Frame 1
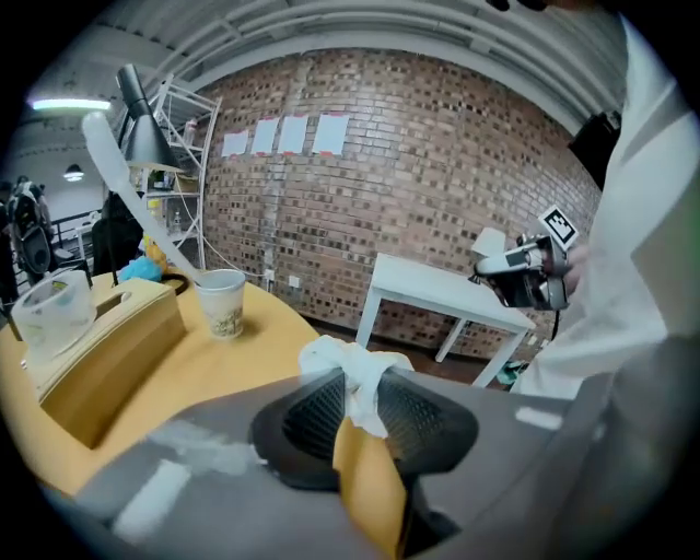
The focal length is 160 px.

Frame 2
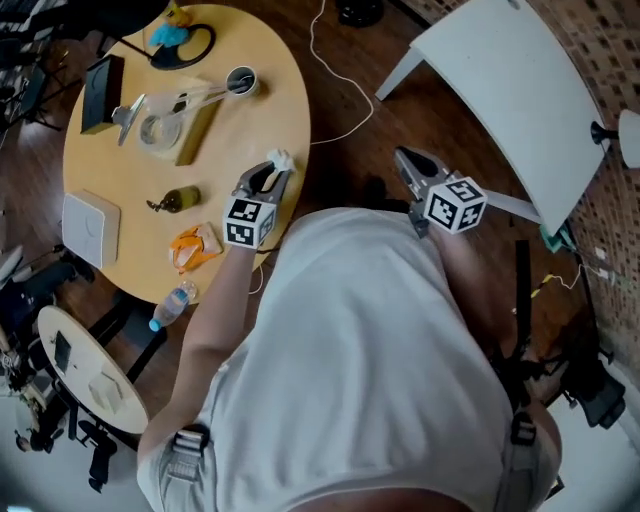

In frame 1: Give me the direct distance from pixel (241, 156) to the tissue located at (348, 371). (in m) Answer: 1.755 m
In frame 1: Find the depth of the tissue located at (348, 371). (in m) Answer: 0.106 m
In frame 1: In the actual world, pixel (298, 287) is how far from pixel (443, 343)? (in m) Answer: 1.359 m
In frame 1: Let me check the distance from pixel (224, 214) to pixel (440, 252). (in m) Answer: 1.861 m
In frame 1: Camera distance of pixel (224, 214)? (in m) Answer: 1.236 m
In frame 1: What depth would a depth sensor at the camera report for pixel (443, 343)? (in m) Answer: 1.314 m
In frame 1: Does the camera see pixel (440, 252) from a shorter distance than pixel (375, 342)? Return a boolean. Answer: true
